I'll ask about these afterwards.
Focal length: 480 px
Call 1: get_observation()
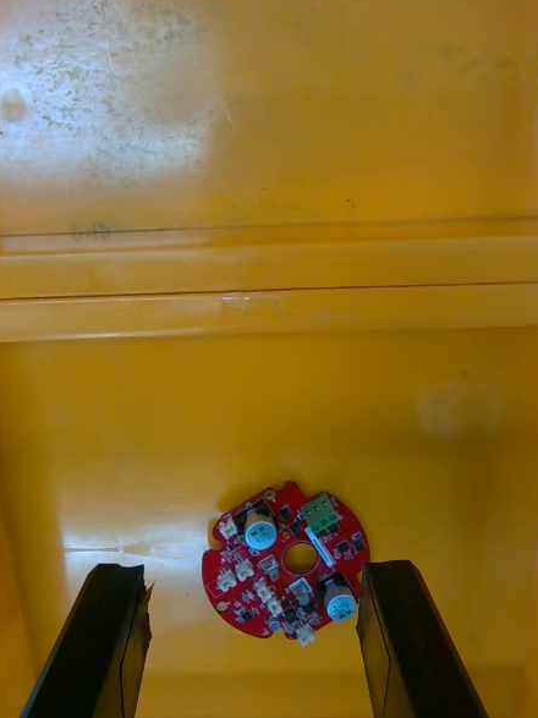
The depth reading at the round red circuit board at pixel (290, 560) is 265 mm.
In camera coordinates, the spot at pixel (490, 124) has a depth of 207 mm.
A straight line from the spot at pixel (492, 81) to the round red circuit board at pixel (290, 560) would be 251 mm long.
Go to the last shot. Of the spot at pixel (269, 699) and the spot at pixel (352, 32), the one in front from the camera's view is the spot at pixel (352, 32).
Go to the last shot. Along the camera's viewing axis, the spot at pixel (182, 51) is 198 mm out.
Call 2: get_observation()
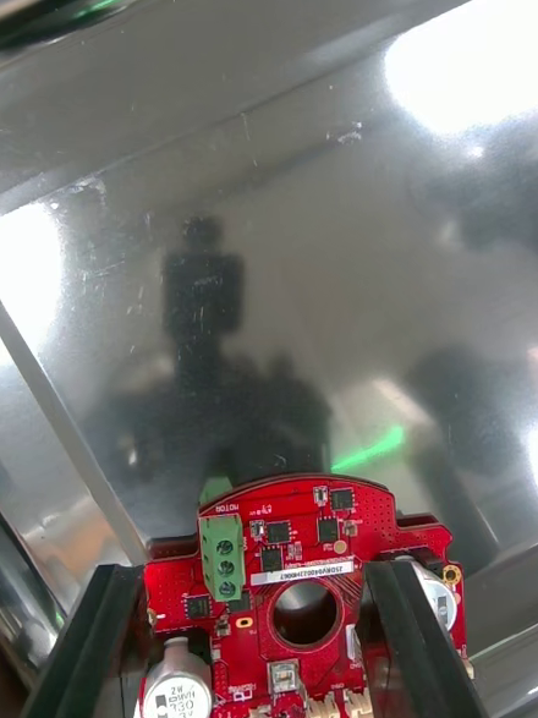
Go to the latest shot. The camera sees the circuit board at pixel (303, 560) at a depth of 128 mm.
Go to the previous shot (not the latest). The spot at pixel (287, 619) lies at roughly 265 mm from the camera.
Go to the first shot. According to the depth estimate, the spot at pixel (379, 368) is 239 mm from the camera.
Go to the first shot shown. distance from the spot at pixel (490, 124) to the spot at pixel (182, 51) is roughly 136 mm
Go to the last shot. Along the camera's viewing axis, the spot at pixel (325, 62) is 114 mm out.
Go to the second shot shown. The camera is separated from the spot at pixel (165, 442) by 124 mm.
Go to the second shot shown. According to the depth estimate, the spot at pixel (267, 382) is 125 mm from the camera.
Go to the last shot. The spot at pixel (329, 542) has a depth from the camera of 129 mm.
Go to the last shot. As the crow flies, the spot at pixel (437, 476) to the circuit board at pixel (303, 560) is 44 mm.
